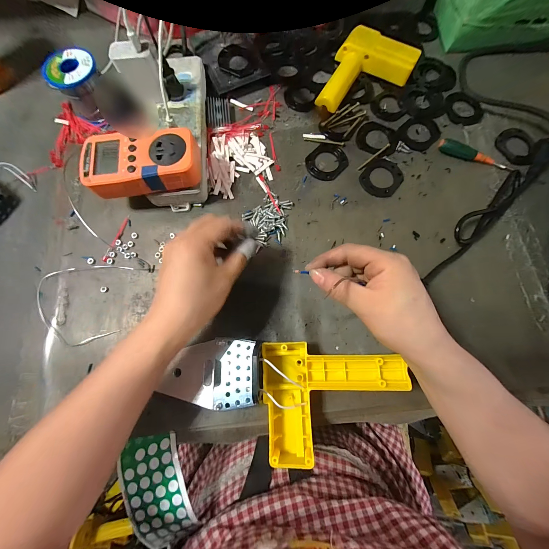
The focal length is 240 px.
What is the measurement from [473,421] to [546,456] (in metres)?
0.063

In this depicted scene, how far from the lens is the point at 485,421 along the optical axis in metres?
0.181

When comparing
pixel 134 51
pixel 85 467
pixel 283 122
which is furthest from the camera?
pixel 283 122

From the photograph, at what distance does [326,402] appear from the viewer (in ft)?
0.867

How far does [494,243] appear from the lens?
30.7 centimetres

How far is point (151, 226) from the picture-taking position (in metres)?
0.318

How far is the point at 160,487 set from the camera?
24.2 cm

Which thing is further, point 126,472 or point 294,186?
point 294,186

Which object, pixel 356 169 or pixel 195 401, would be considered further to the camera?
pixel 356 169

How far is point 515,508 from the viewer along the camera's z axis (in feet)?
0.633

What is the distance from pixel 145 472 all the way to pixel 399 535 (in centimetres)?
23.9

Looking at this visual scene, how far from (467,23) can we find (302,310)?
1.575 ft

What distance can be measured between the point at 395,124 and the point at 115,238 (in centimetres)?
42.5

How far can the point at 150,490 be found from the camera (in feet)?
0.792

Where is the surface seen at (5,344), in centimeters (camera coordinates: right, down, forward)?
(-31.2, 8.1, 27.8)

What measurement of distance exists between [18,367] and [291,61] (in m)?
0.560

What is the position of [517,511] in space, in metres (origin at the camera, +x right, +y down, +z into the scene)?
(0.195, 0.190, 0.192)

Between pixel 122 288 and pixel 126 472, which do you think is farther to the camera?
pixel 122 288

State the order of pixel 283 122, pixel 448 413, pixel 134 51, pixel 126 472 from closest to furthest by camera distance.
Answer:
pixel 448 413, pixel 126 472, pixel 134 51, pixel 283 122

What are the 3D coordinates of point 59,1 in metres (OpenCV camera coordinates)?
(-0.365, -0.464, 0.408)

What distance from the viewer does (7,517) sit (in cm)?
15.6

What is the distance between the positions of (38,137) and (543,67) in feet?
2.573

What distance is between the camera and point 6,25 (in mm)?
406
